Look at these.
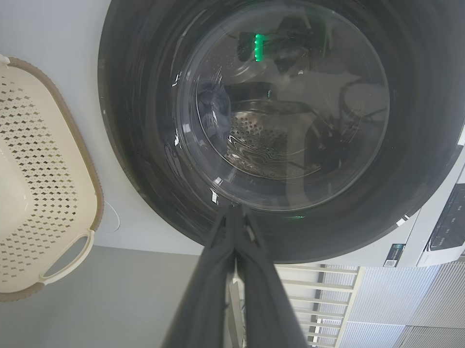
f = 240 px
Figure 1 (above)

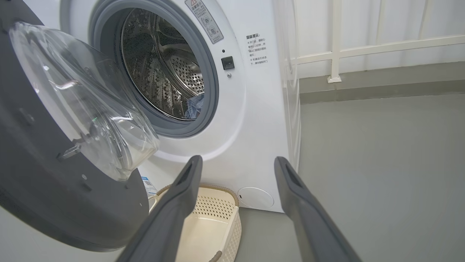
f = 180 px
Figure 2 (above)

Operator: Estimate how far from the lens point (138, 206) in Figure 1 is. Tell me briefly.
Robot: Roughly 460 mm from the viewpoint.
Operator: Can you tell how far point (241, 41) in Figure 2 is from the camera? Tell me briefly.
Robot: Roughly 290 mm.
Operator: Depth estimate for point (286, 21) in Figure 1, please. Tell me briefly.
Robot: Somewhere near 277 mm.
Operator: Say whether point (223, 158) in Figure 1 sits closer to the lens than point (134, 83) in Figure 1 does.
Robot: no
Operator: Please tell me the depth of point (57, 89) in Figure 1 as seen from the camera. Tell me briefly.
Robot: About 351 mm from the camera.
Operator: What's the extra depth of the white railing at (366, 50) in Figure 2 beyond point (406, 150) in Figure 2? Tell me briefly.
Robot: 273 mm, approximately.
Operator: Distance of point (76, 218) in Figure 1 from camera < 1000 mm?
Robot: yes
